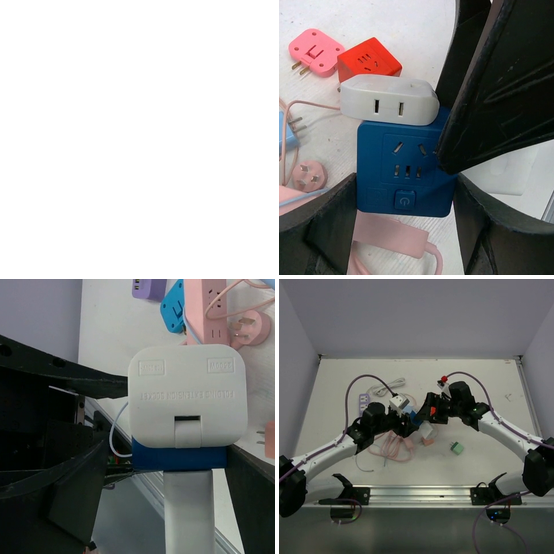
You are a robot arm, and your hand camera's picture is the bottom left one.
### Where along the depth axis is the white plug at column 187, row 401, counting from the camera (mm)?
121

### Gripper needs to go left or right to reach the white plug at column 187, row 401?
right

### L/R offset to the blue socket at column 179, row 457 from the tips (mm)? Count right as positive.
9

